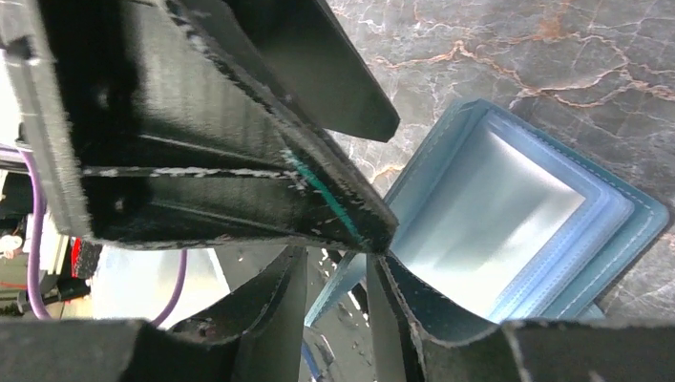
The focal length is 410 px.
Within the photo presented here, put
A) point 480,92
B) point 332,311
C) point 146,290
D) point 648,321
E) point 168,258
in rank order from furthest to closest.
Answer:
point 146,290 → point 168,258 → point 332,311 → point 480,92 → point 648,321

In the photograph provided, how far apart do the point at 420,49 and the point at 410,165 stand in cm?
8.8

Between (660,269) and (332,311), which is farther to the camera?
(332,311)

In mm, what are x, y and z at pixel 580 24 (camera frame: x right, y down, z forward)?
(98, -67, 166)

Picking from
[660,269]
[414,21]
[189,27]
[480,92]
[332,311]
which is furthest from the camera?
[332,311]

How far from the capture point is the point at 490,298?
17.5cm

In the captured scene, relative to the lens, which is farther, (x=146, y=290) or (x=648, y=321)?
(x=146, y=290)

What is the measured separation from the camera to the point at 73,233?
10.0 centimetres

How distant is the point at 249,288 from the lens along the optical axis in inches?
3.73

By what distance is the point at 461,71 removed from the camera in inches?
8.17

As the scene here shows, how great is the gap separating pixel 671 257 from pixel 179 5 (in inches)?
6.33

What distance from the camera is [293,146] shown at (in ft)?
0.33

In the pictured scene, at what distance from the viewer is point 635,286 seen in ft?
0.46

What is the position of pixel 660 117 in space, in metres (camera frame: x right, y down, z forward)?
(0.112, -0.025, 0.141)

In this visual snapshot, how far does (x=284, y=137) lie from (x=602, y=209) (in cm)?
11.6

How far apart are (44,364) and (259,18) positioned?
13.8 cm

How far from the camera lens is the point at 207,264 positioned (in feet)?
1.33

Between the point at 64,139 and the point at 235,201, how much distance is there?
4.2 cm

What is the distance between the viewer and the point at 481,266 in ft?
0.59

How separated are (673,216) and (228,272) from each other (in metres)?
0.31

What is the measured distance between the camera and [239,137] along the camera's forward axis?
0.326ft

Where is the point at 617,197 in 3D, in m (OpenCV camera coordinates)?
(0.097, 0.002, 0.141)
